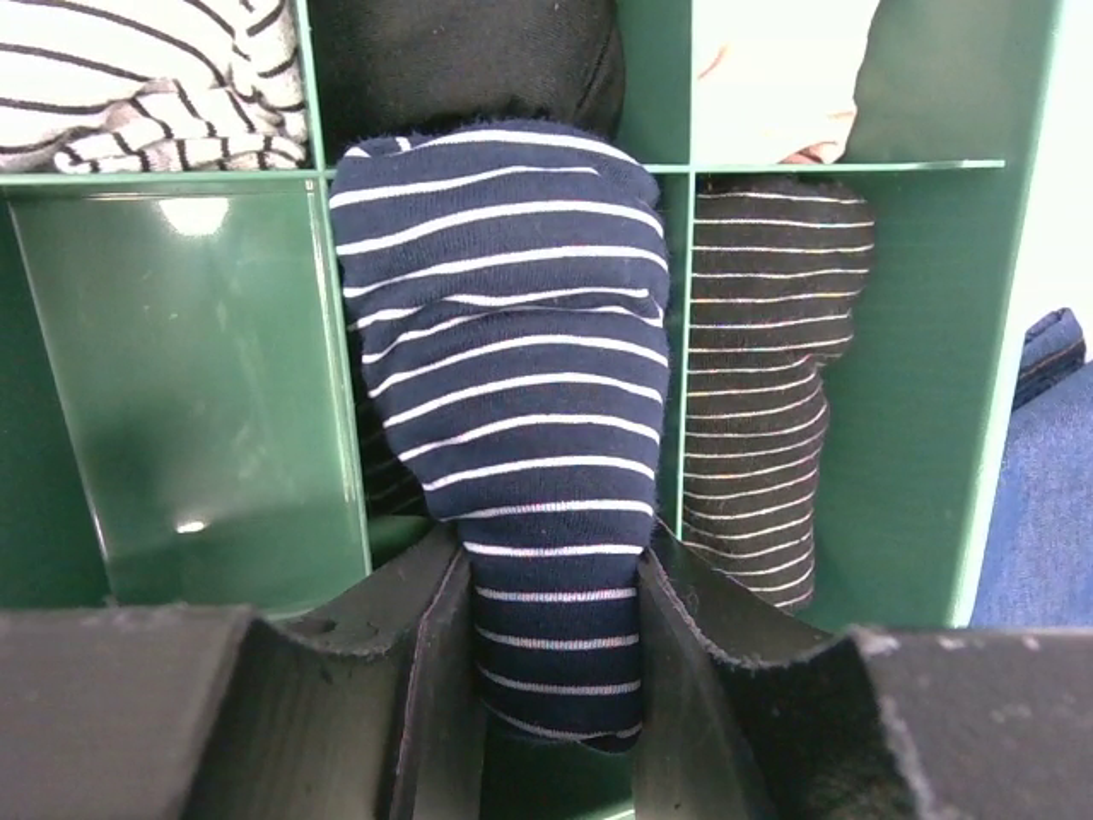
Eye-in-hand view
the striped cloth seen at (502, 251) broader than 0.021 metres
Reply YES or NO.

YES

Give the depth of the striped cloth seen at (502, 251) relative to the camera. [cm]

approx. 9.7 centimetres

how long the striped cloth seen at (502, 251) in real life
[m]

approx. 0.093 metres

